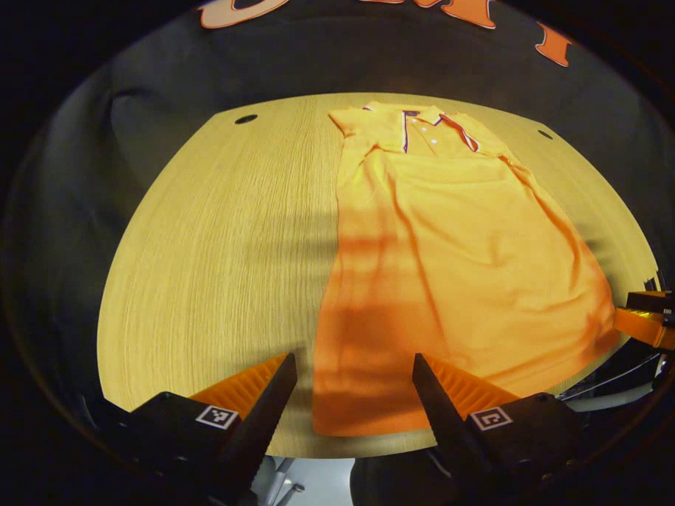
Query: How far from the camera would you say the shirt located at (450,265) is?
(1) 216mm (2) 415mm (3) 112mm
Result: (1)
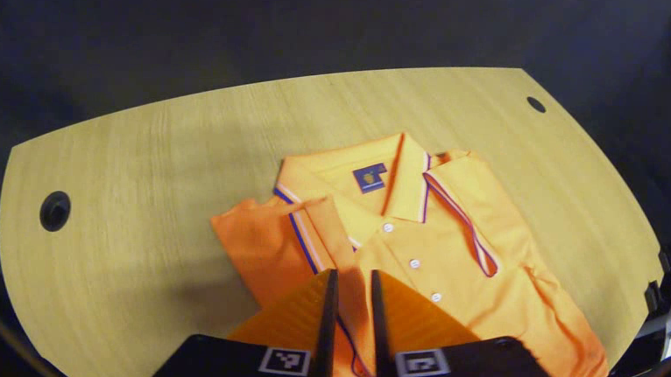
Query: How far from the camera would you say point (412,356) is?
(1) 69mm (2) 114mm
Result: (1)
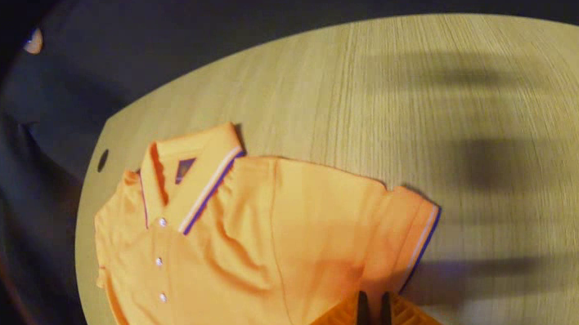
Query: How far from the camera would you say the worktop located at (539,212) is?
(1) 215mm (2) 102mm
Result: (2)
